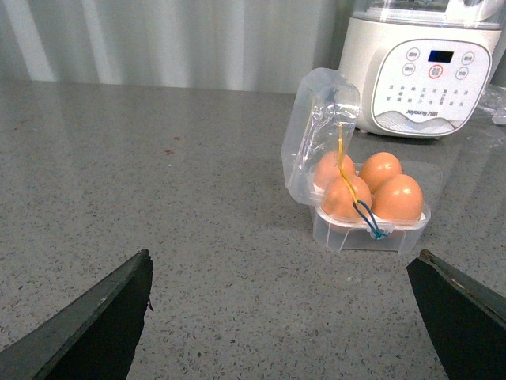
Prompt: side-to-side offset of the box at (349, 233) from fingertips
In millimetres, please.
Response: right 71

Prompt: Advance the TCP 69 millimetres along its approach direction: would it remain short of the box at (349, 233)? Reply YES or NO.
Response: YES

